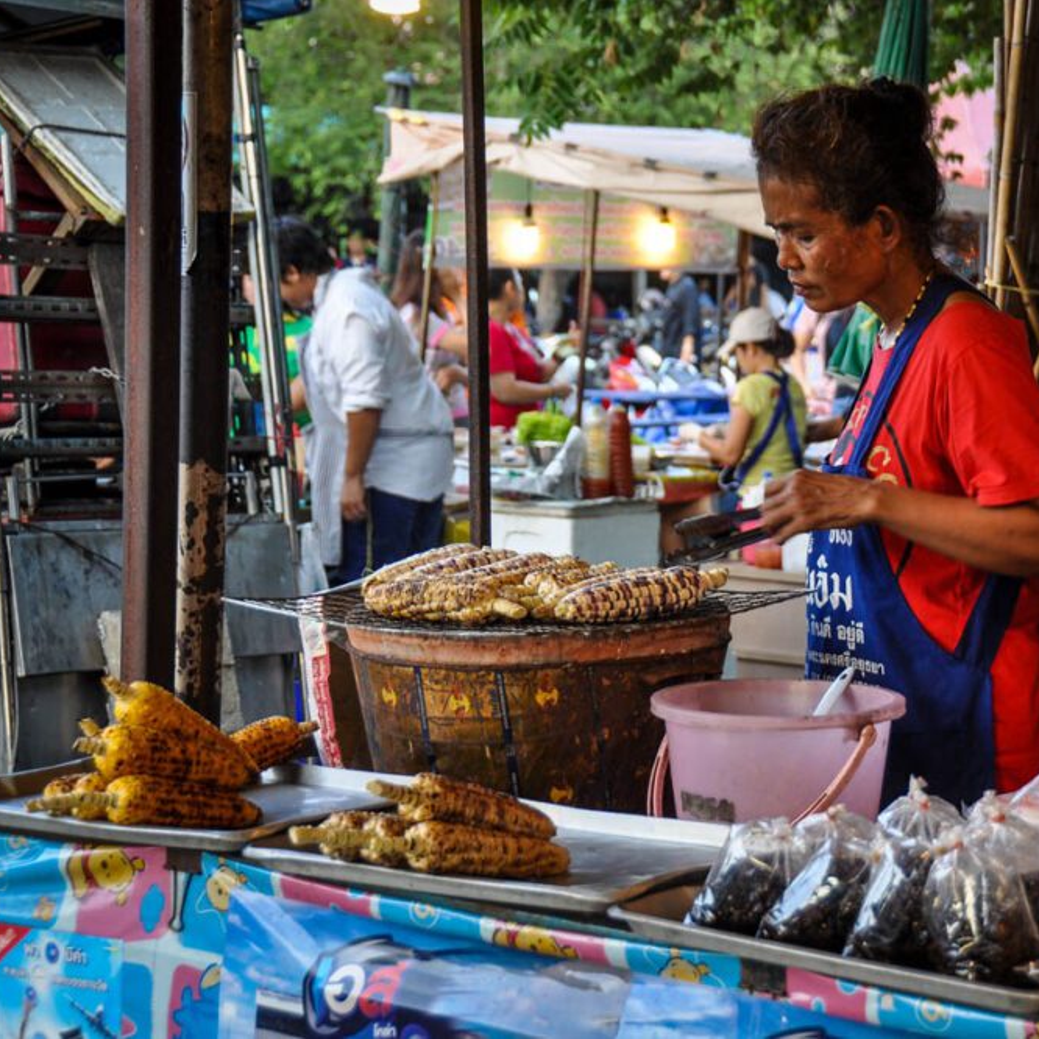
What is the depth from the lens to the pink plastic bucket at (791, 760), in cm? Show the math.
Edge pixels: (650, 707), (904, 712)
Physical size across the view: about 34.1 cm
Size in the image = sqrt((904 - 650)^2 + (712 - 707)^2) = 254 px
Focal length: about 1670 px
Distance from the camera = focal length * physical size / size in the image = 1670 * 34.1 / 254 = 224.2 cm
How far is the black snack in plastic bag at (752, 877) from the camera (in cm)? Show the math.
Edge pixels: (783, 818), (722, 931)
Physical size across the view: about 14.3 cm
Size in the image = sqrt((783 - 722)^2 + (931 - 818)^2) = 128 px
Distance from the camera = focal length * physical size / size in the image = 1670 * 14.3 / 128 = 186.6 cm
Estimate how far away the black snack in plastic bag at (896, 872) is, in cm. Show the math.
Edge pixels: (919, 778), (877, 962)
Physical size across the view: about 19.8 cm
Size in the image = sqrt((919 - 877)^2 + (962 - 778)^2) = 189 px
Distance from the camera = focal length * physical size / size in the image = 1670 * 19.8 / 189 = 175.0 cm
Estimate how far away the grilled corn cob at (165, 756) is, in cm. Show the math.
Edge pixels: (79, 749), (248, 762)
Physical size across the view: about 24.1 cm
Size in the image = sqrt((248 - 79)^2 + (762 - 749)^2) = 169 px
Distance from the camera = focal length * physical size / size in the image = 1670 * 24.1 / 169 = 238.1 cm
